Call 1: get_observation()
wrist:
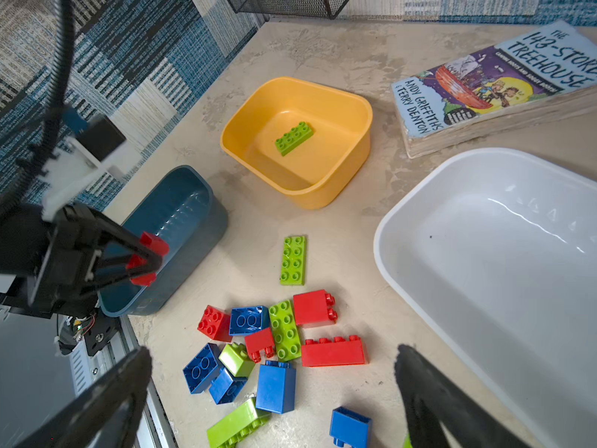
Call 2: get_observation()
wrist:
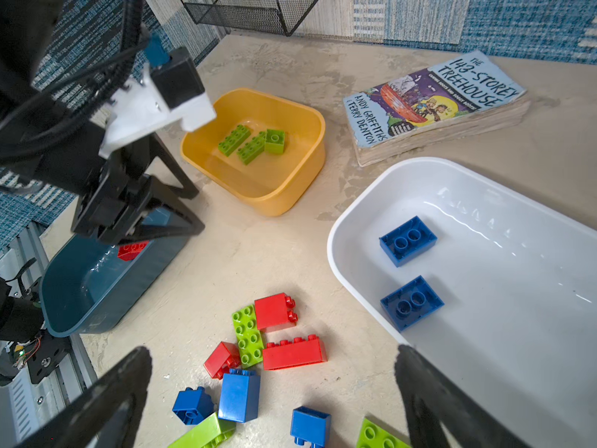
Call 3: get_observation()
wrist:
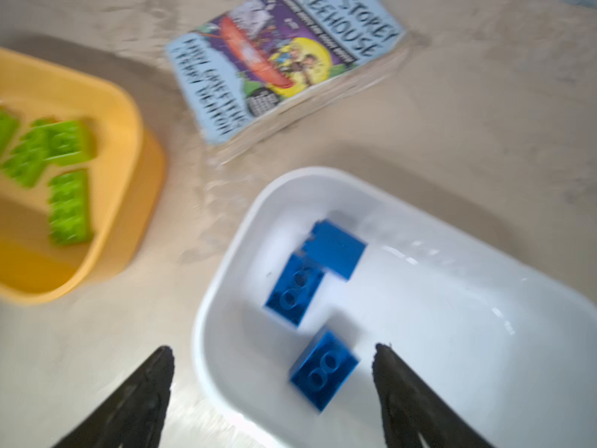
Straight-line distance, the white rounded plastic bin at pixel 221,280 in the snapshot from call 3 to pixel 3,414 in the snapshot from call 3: 255 mm.
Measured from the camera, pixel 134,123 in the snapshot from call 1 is 647 mm away.
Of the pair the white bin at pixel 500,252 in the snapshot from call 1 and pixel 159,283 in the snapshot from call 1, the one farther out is pixel 159,283 in the snapshot from call 1.
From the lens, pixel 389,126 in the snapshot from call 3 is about 252 mm away.
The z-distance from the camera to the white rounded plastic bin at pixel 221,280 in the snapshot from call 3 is 165 mm.
